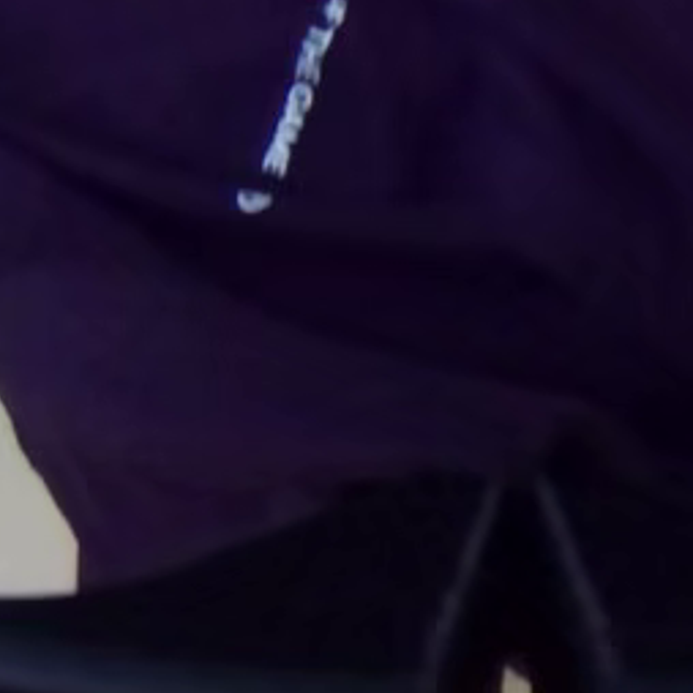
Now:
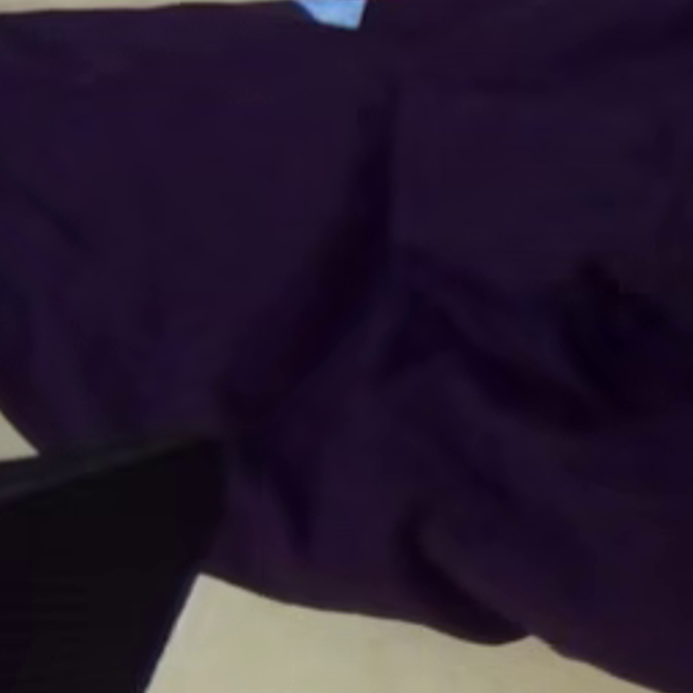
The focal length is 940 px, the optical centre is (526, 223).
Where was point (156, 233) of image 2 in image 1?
out of view
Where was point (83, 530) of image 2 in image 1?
on the gripper
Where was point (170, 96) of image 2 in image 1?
out of view
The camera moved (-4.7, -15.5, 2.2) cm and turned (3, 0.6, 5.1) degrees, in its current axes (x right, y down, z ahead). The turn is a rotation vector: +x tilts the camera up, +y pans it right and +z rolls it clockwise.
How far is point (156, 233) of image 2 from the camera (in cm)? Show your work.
Match in image 1: out of view, so can't triangulate
Depth by eye ≈ 29.0 cm
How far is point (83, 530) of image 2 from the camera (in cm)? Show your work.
Match in image 1: it moves with the camera, so can't triangulate
Depth by eye ≈ 7.3 cm
